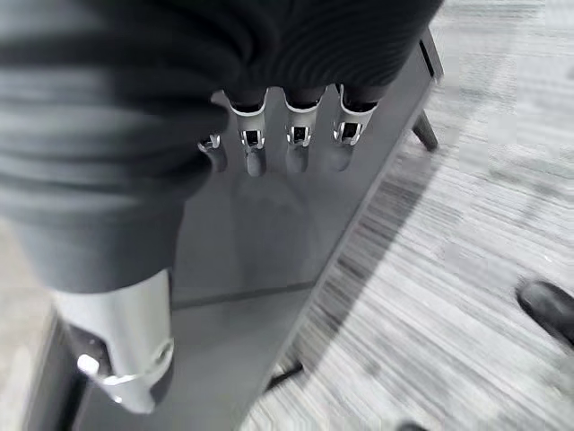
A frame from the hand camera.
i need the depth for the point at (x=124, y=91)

5.1 cm

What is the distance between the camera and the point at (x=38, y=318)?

22.0 cm

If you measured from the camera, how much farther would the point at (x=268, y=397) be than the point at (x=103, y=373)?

79.0 cm

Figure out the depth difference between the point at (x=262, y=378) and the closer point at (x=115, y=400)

25.2 cm

